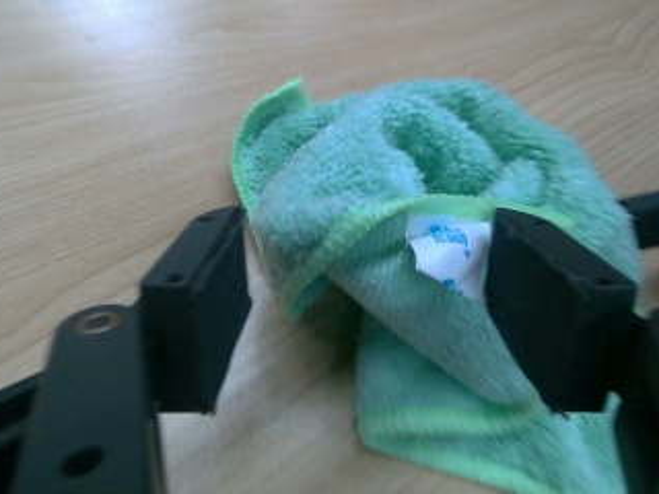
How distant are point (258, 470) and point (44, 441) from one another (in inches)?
3.61

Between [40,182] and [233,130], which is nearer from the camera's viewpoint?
[40,182]

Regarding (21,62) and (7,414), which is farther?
(21,62)

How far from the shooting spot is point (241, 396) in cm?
14.3

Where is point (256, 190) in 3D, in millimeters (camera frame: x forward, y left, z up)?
(178, 29, 22)

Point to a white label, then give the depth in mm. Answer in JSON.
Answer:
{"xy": [443, 252], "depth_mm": 105}

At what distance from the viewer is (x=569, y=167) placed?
13.7 centimetres

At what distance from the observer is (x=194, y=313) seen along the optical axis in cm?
7.6

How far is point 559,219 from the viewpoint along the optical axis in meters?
0.124

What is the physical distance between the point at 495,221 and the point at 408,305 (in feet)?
0.106

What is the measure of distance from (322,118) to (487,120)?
6.8cm

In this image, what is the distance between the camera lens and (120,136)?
0.623 feet

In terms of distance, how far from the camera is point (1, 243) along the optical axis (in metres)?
0.158

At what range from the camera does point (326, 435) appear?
14.0 centimetres

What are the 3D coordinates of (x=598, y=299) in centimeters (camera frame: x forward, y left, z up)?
(7.0, -4.3, -0.8)

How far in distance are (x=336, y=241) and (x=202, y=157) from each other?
0.362 feet

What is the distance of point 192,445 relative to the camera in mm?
134

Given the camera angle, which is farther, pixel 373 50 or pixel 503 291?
pixel 373 50
